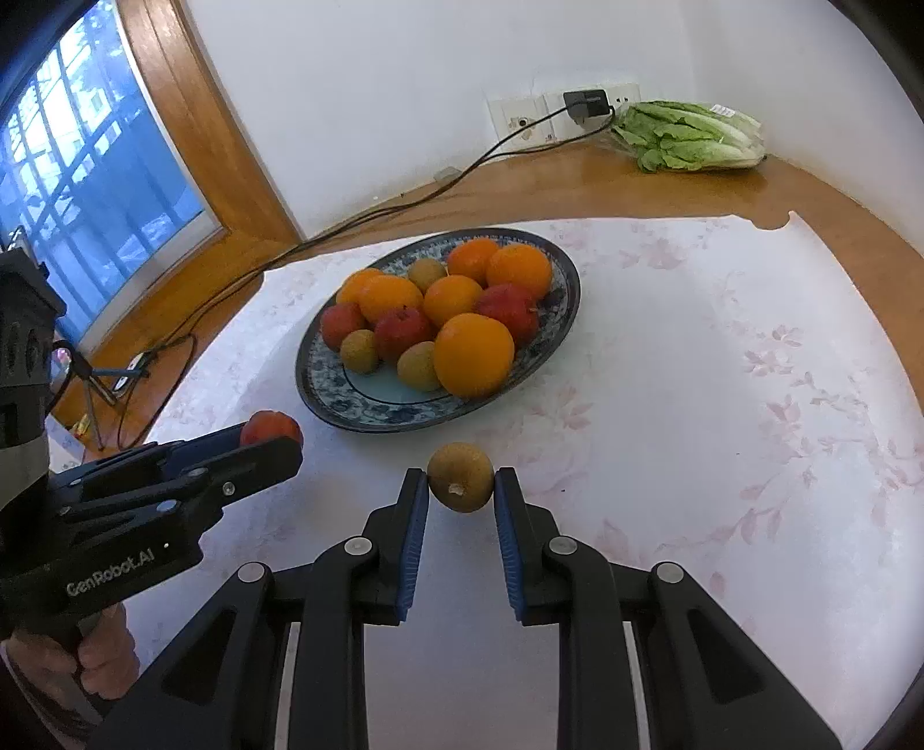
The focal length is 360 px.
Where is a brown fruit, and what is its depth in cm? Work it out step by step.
Pixel: (460, 472)
Opposite edges: (460, 442), (460, 512)
Apparent size = 512 - 442 = 70 px
True size: about 2.4 cm
Depth = focal length * true size / apparent size = 360 * 2.4 / 70 = 12.3 cm
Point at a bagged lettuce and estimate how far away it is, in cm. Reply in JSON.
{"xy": [669, 134], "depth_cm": 28.3}
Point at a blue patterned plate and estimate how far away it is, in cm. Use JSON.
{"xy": [354, 402], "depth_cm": 18.4}
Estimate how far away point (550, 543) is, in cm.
7.9
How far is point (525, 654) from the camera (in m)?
0.095
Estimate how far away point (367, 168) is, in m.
0.433
